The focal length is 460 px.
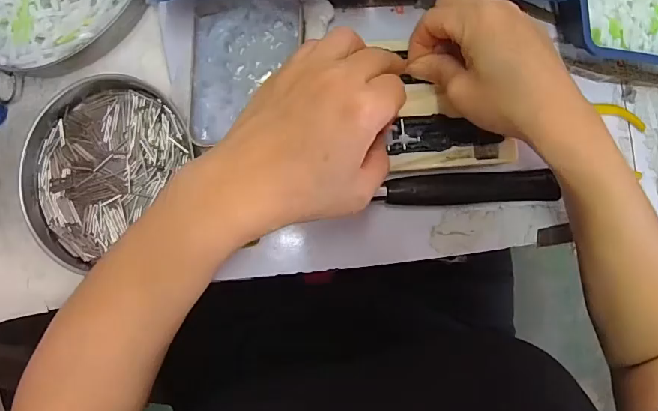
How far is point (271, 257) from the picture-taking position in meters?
0.307

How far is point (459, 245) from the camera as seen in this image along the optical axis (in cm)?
31.7

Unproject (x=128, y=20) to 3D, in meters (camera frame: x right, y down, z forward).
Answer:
(-0.146, -0.132, 0.291)

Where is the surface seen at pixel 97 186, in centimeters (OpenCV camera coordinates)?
(-16.6, -1.2, 30.1)

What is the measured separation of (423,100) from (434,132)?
22 millimetres

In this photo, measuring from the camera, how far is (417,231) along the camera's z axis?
1.034ft

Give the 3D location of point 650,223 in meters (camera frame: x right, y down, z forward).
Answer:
(0.205, 0.014, 0.243)

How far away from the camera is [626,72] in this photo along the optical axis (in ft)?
0.996

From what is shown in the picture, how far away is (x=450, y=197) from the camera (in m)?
0.309

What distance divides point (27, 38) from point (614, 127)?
18.27 inches

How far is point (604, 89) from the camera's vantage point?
0.325 m

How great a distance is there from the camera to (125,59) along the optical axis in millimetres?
311

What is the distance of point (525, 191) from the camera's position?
0.315 m

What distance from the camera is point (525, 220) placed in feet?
1.040
